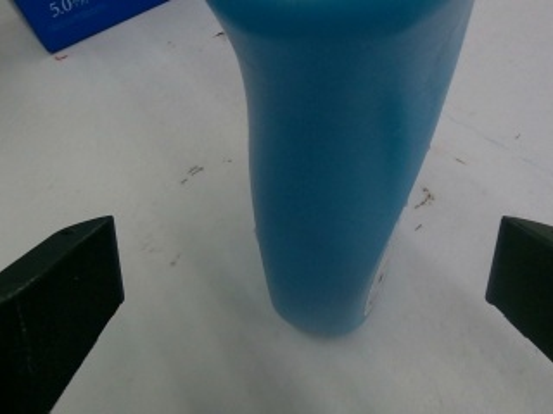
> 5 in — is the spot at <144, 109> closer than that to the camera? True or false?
False
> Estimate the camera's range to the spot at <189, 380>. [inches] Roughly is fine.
6 in.
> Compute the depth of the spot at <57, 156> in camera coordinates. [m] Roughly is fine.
I'd say 0.24 m.
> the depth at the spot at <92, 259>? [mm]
I'd say 81 mm.
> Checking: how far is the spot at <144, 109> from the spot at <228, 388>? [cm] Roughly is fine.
Estimated: 19 cm.
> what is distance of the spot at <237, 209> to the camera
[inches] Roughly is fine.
Around 8 in.
